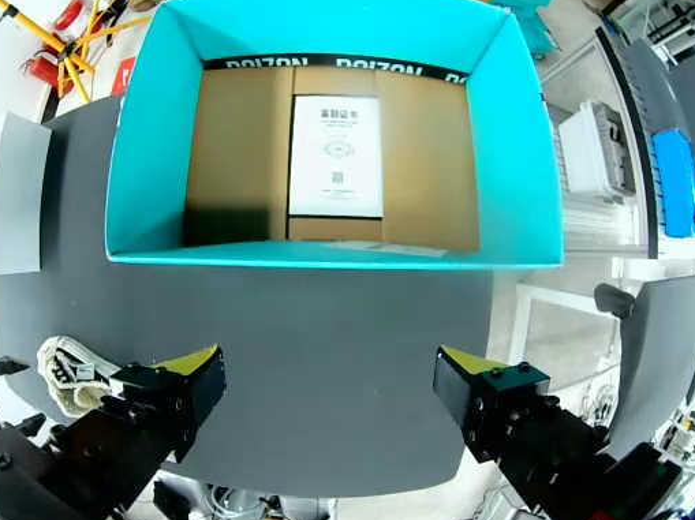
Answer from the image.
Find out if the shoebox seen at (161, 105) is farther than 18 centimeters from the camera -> Yep
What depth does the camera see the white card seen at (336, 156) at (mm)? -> Approx. 343 millimeters
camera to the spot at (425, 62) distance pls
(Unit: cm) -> Approx. 30.6 centimeters
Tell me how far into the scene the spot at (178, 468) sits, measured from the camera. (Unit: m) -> Approx. 0.346 meters
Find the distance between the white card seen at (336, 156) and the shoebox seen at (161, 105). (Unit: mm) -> Approx. 222 millimeters
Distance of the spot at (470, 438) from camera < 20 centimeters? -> Yep
